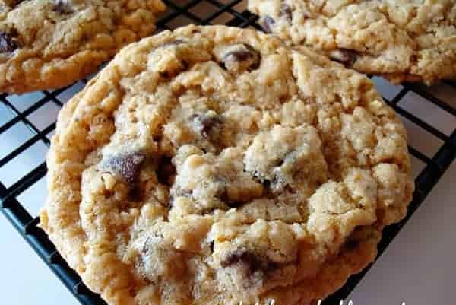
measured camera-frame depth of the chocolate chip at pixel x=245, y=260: 7 inches.
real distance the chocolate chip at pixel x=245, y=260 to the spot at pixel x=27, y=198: 3 inches.
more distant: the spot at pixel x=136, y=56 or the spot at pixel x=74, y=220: The spot at pixel x=136, y=56.
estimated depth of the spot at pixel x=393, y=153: 8 inches.
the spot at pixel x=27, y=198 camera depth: 10 inches.
